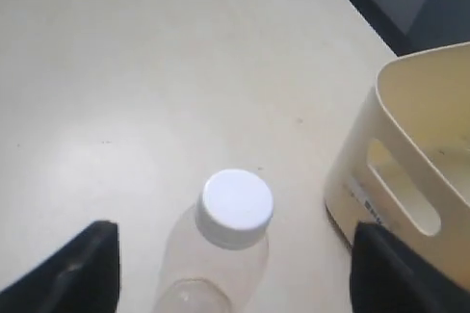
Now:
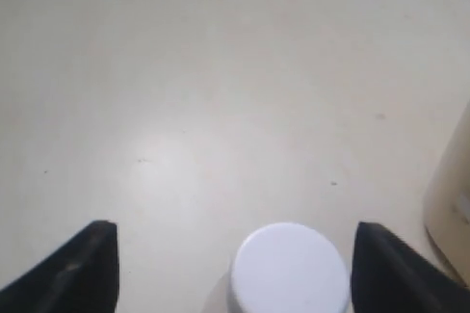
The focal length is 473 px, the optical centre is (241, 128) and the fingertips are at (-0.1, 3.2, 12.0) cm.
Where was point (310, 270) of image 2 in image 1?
[250, 195]
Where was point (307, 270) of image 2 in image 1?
[248, 195]
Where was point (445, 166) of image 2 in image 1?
[340, 155]
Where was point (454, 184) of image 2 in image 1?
[345, 168]
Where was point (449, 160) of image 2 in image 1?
[343, 150]
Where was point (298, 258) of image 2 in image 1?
[243, 188]
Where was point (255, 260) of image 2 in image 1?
[218, 190]
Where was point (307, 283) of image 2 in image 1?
[248, 202]
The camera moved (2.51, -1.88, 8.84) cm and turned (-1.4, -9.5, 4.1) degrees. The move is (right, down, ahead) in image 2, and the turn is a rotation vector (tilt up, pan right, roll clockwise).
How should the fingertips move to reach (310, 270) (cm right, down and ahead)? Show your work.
Match in image 1: (250, 195)
Lens distortion: small
With the camera's turn undone = (250, 195) rotated by (1.4, 9.5, -4.1) degrees = (334, 181)
Disparity in y = 181 − 270 = -89 px
Pixels from centre = 181 − 128 = 53 px
Depth = (focal length × move down − pixels from centre × move ahead) / disparity = (473 × (-1.88) − 53 × 8.84) / (-89) = (-889.24 − 468.52) / (-89) = -1357.76 / (-89) = 15.3 cm
Right of the camera = (x − centre x) × depth / focal length = (310 − 241) × 15.3 / 473 = 2.2 cm
Down from the camera = (y − centre y) × depth / focal length = (270 − 128) × 15.3 / 473 = 4.6 cm
Offset = (right, down, depth) − fingertips = (2.2, 4.6, 15.3) − (-0.1, 3.2, 12.0) = (2.3, 1.4, 3.3) cm
Is that point where the fingertips would close? no
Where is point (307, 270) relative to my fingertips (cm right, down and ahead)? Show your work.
Match in image 1: (248, 195)
Lens distortion: small
With the camera's turn undone = (248, 195) rotated by (1.4, 9.5, -4.1) degrees = (332, 181)
Disparity in y = 181 − 270 = -89 px
Pixels from centre = 181 − 128 = 53 px
Depth = (focal length × move down − pixels from centre × move ahead) / disparity = (473 × (-1.88) − 53 × 8.84) / (-89) = (-889.24 − 468.52) / (-89) = -1357.76 / (-89) = 15.3 cm
Right of the camera = (x − centre x) × depth / focal length = (307 − 241) × 15.3 / 473 = 2.1 cm
Down from the camera = (y − centre y) × depth / focal length = (270 − 128) × 15.3 / 473 = 4.6 cm
Offset = (right, down, depth) − fingertips = (2.1, 4.6, 15.3) − (-0.1, 3.2, 12.0) = (2.2, 1.4, 3.3) cm
Is that point where the fingertips would close? no
